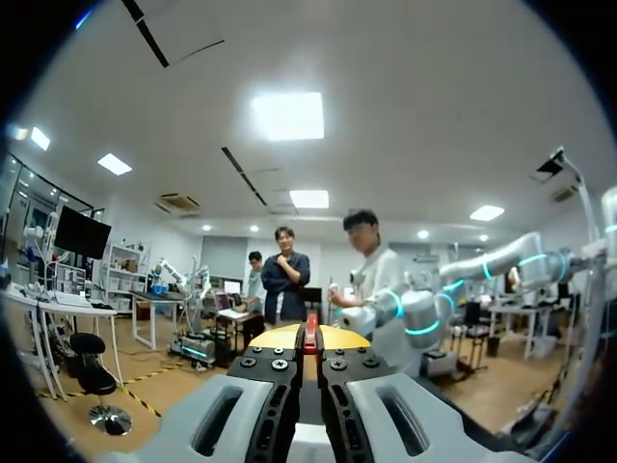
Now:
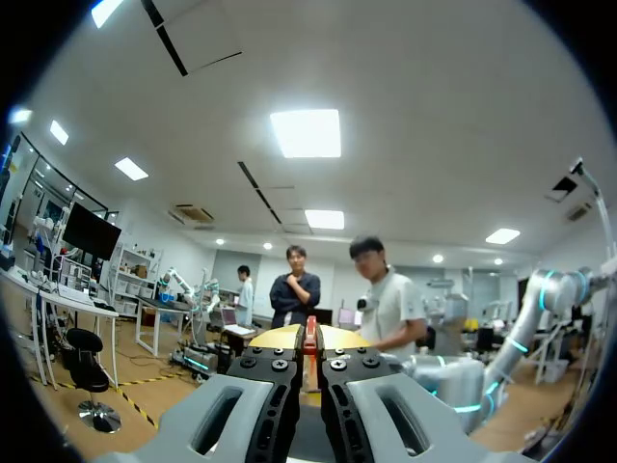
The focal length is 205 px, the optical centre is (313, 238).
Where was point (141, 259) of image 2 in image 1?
[130, 254]
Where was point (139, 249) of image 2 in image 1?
[127, 243]
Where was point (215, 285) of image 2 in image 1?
[205, 272]
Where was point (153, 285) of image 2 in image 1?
[144, 279]
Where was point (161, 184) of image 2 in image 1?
[145, 176]
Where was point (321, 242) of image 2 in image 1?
[307, 221]
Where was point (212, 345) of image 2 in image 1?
[208, 332]
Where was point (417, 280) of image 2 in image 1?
[403, 255]
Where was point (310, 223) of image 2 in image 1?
[296, 203]
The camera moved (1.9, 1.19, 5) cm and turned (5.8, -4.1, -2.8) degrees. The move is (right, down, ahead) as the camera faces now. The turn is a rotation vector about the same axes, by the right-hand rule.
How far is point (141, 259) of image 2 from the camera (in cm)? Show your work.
Match in image 1: (130, 254)
Lens distortion: too large to triangulate
Depth: about 336.6 cm
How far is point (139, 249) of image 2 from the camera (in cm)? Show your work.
Match in image 1: (127, 243)
Lens distortion: too large to triangulate
Depth: about 334.6 cm
